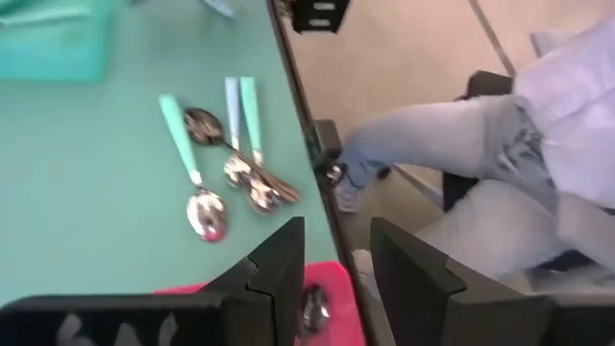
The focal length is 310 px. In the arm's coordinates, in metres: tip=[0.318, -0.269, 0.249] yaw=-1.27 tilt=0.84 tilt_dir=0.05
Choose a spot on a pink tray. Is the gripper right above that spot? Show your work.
Pink tray: pixel (325, 274)
Spot straight below the gripper: (258, 296)
Error right in the picture ≈ 0.055 m
Error up in the picture ≈ 0.015 m
Picture right, in the arm's axes = (cos(yaw), sin(yaw)) = (cos(-1.27), sin(-1.27)) = (0.296, -0.955)
Picture up, in the arm's axes = (-sin(yaw), cos(yaw)) = (0.955, 0.296)
Move = error right × picture right + error up × picture up = 0.055 × (0.296, -0.955) + 0.015 × (0.955, 0.296) = (0.031, -0.048) m
Target = tip + move = (0.318, -0.269) + (0.031, -0.048) = (0.349, -0.317) m
Distance to move = √(0.031² + (-0.048)²) = 0.057 m
Lined up (within 0.02 m)? 0.057 ≥ 0.02, so no
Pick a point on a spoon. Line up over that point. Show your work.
Spoon: pixel (206, 211)
Spot straight below the gripper: (258, 296)
Error right in the picture ≈ -0.064 m
Error up in the picture ≈ 0.084 m
Picture right, in the arm's axes = (cos(yaw), sin(yaw)) = (cos(-1.27), sin(-1.27)) = (0.296, -0.955)
Picture up, in the arm's axes = (-sin(yaw), cos(yaw)) = (0.955, 0.296)
Move = error right × picture right + error up × picture up = -0.064 × (0.296, -0.955) + 0.084 × (0.955, 0.296) = (0.061, 0.086) m
Target = tip + move = (0.318, -0.269) + (0.061, 0.086) = (0.379, -0.183) m
Distance to move = √(0.061² + 0.086²) = 0.105 m
Lined up to begin with (within 0.02 m)? 0.105 ≥ 0.02, so no
